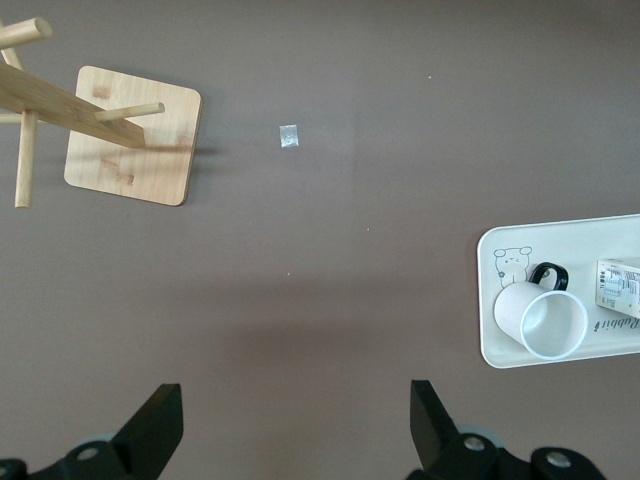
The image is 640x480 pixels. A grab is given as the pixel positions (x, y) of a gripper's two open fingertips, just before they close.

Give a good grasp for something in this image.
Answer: [[505, 349], [527, 327]]

